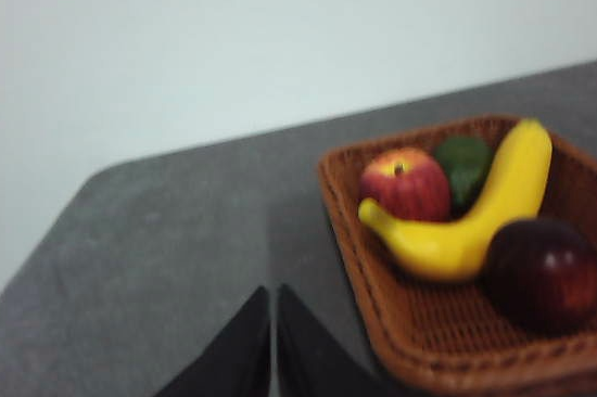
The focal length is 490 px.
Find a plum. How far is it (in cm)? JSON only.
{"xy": [543, 272], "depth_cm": 27.0}
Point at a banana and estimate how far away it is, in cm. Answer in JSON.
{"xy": [472, 215], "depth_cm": 34.5}
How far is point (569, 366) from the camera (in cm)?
21.6
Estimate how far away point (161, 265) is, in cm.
47.0
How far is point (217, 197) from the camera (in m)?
0.582
